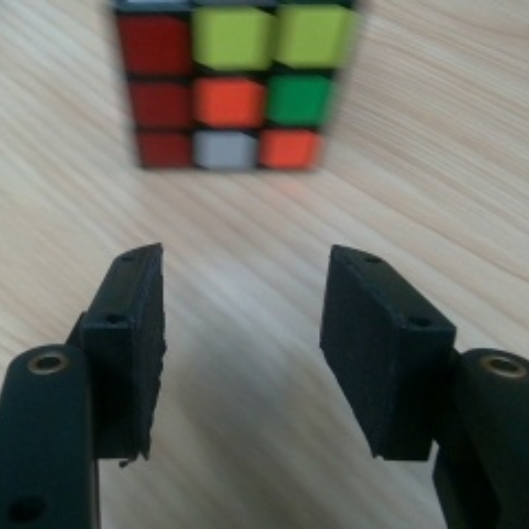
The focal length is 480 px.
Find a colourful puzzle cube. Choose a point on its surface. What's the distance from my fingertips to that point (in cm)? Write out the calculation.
Where the fingertips would meet: pixel (235, 292), depth ~ 11.2 cm
Colourful puzzle cube: pixel (232, 84), depth ~ 12.0 cm
Forward = object depth - fingertip depth = 12.0 - 11.2 = 0.8 cm
Right of the fingertips ~ 0.0 cm
Down from the fingertips ~ -5.2 cm
Total distance = sqrt(forward**2 + right**2 + down**2) = sqrt(0.8**2 + 0.0**2 + (-5.2)**2) = 5.3 cm
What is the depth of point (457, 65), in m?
0.17
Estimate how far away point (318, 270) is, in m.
0.13
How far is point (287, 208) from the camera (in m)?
0.14
